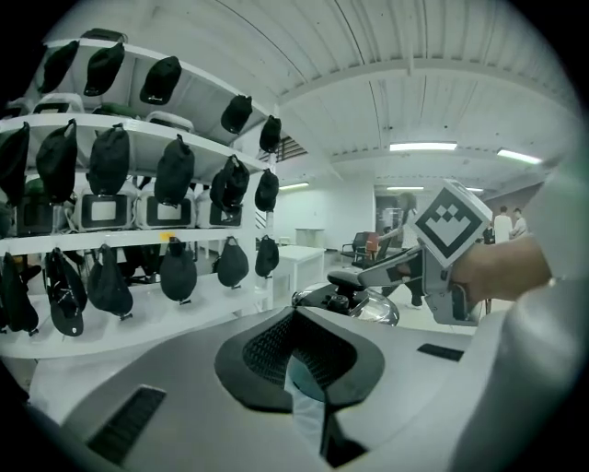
Operator: Depth estimate for the knob at [348, 276], please. Use m. Just the number.
Robot: 0.27
Operator: How far from the cooker at [374, 310] is the knob at [348, 276]? Use m. Just the number.
Robot: 0.09
Operator: Q: distance between the surface at [330, 334] and the surface at [308, 134]? Use m. Just the number.
Robot: 3.00
Operator: From where this photo was taken, how far away is the surface at [308, 134]? Use m. Just the number.
Robot: 2.27
Operator: From where the camera is, is the surface at [346, 266] the more distant one compared to the cooker at [374, 310]? Answer yes or no.
Robot: yes
Operator: Identify the one closer to the camera: the surface at [338, 138] or the surface at [391, 171].
Robot: surface at [338, 138]
